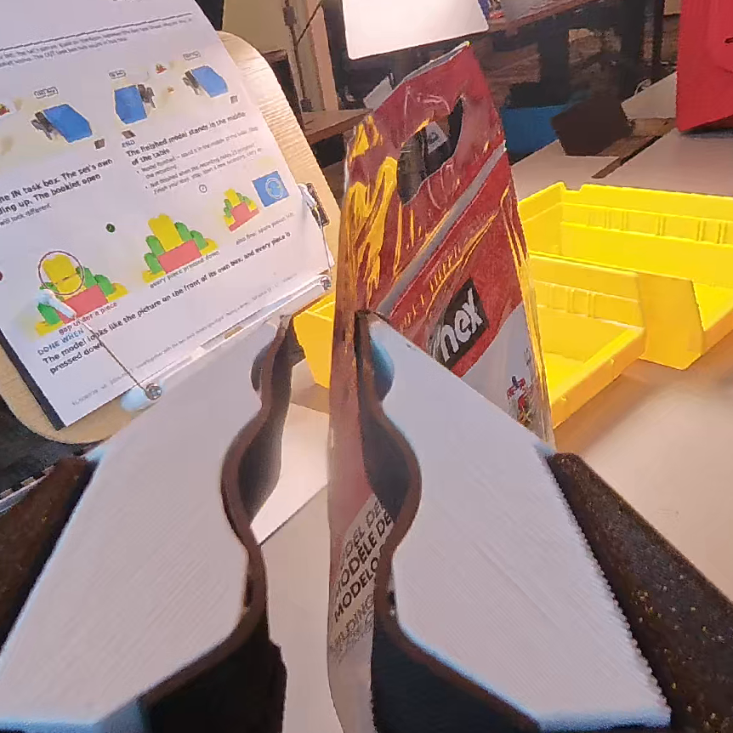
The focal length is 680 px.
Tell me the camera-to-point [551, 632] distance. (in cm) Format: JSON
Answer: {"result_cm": 7.2}
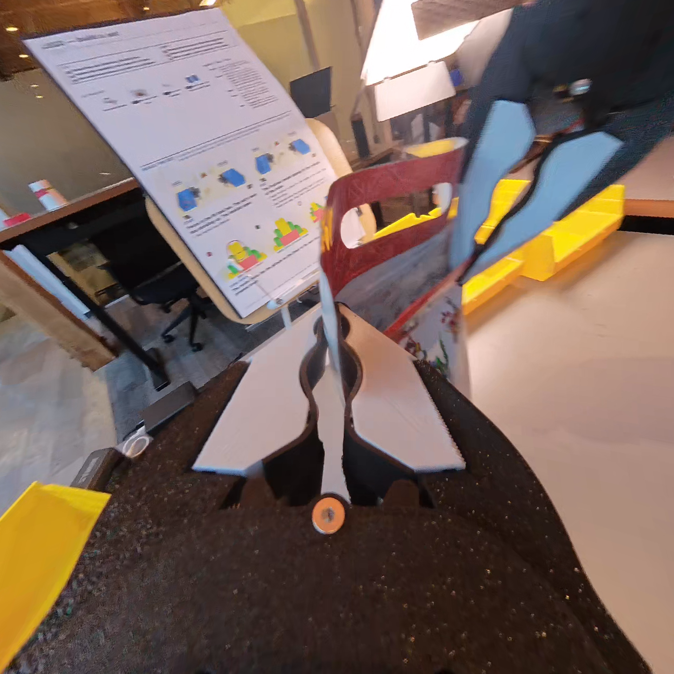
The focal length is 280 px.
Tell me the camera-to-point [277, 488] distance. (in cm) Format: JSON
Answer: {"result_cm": 6.9}
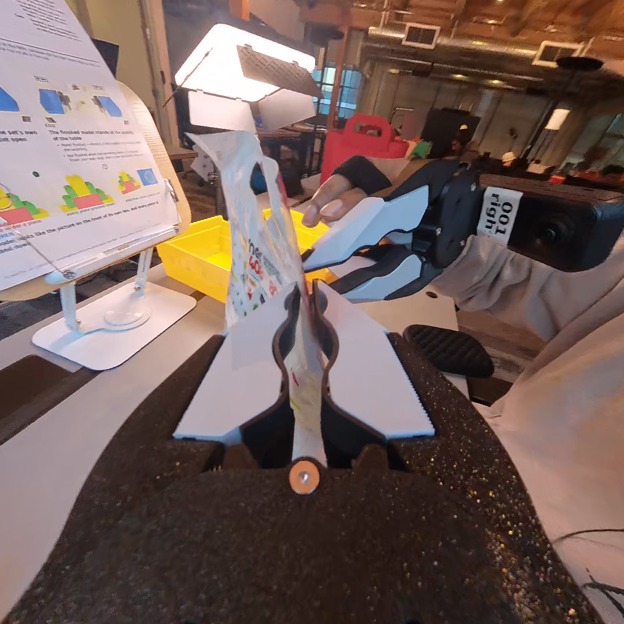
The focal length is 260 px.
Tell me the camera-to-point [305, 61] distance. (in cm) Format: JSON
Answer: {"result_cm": 52.9}
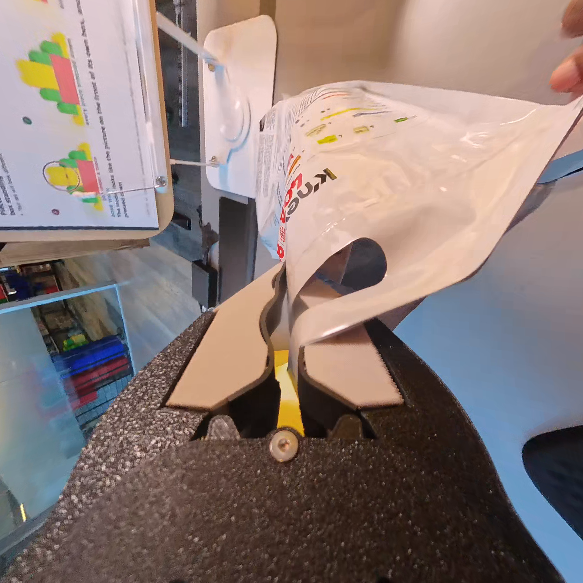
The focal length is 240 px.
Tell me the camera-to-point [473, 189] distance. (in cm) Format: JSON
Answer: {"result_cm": 8.9}
